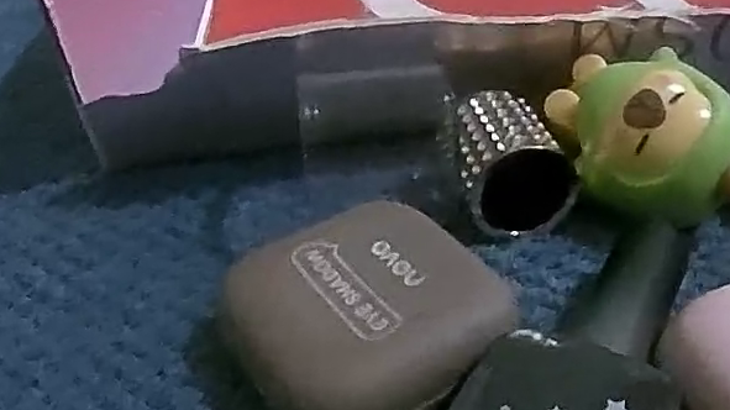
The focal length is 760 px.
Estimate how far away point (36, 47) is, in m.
0.262
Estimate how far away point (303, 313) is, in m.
0.135
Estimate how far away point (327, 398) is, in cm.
12.4
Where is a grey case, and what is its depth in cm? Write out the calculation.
Pixel: (351, 321)
Endpoints: (258, 389), (466, 248)
Apparent size = sqrt((466 - 258)**2 + (389 - 248)**2) = 251 px
Real size ~ 4.8 cm
Depth = focal length * real size / apparent size = 760 * 4.8 / 251 = 14.5 cm
